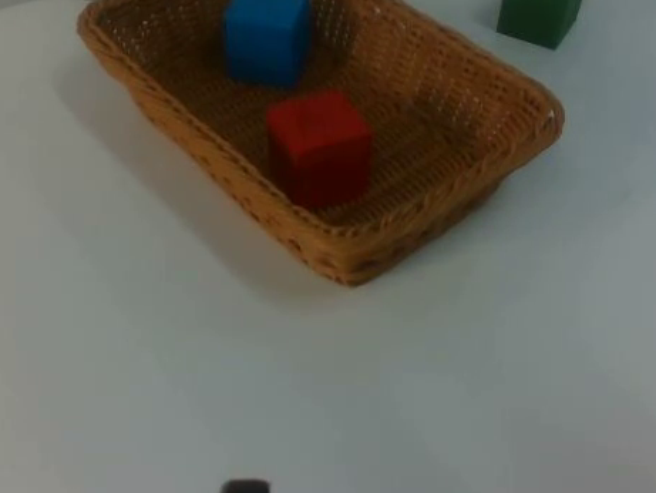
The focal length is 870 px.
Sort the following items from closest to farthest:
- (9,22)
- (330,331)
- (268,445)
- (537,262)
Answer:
(268,445) < (330,331) < (537,262) < (9,22)

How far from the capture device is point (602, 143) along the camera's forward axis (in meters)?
0.621

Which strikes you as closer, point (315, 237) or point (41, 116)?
point (315, 237)

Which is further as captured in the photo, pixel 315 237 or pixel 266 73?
pixel 266 73

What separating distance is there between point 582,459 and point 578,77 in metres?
0.331

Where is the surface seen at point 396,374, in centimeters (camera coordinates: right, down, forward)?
(3.8, 7.0, 47.8)

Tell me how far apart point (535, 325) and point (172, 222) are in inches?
9.07

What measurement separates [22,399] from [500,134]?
1.083ft

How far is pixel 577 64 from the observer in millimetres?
685

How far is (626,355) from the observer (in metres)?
0.494

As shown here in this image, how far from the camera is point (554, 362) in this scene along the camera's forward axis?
0.488m

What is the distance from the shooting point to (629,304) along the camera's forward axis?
0.521 meters

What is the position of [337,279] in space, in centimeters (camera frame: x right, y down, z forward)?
(0.6, 2.0, 51.5)

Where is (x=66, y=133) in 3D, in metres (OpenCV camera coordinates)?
(-0.182, -0.079, 0.608)

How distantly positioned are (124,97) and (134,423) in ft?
0.918

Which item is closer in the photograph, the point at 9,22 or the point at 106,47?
the point at 106,47

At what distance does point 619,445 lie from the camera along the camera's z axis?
453 mm

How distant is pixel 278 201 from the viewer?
475mm

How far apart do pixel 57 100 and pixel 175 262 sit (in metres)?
0.186

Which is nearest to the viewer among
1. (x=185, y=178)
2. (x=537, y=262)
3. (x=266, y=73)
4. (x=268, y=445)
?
(x=268, y=445)

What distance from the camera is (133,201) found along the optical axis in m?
0.563

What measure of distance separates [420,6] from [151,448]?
451 mm

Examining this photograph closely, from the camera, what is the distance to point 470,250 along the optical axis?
545 mm
